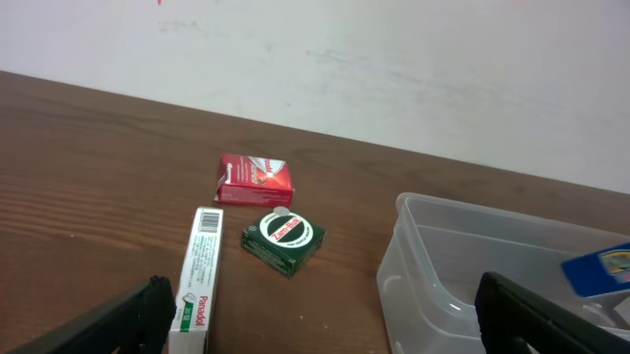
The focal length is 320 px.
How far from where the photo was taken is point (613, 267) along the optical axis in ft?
0.906

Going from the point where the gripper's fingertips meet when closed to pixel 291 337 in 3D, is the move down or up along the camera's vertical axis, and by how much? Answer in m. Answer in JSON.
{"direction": "down", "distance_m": 0.098}

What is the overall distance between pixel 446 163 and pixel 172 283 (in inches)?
21.55

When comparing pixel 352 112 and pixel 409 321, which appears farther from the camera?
pixel 352 112

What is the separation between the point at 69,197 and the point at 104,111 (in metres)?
0.220

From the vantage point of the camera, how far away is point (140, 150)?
43.3cm

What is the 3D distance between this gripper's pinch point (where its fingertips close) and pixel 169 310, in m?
0.043

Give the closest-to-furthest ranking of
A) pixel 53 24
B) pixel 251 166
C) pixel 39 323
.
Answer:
1. pixel 39 323
2. pixel 251 166
3. pixel 53 24

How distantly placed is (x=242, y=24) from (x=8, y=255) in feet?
1.392

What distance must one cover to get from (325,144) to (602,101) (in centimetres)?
55.4

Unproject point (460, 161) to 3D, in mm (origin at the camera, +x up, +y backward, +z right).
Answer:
(35, -673, 301)

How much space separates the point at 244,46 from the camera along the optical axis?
0.533 m

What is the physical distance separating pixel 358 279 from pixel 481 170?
459 millimetres

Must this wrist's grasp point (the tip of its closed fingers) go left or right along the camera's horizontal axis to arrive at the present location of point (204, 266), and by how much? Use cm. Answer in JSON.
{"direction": "left", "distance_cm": 8.3}

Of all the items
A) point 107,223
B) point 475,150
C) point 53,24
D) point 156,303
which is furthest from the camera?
point 475,150

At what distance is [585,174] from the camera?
70.9cm

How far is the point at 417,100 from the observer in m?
0.598

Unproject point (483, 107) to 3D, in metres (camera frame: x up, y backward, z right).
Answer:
(0.136, -0.613, 0.320)

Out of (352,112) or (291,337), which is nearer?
(291,337)

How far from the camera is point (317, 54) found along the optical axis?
21.50 inches

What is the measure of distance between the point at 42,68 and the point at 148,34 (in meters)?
0.194

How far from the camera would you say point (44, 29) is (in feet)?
1.645

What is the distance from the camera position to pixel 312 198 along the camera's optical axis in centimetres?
43.7

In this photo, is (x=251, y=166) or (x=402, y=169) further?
(x=402, y=169)

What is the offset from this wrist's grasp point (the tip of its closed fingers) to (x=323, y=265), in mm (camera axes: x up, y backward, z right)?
(-58, -245, 7)

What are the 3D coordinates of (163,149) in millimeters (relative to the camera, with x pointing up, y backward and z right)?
(40, -450, -217)

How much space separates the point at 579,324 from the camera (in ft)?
0.206
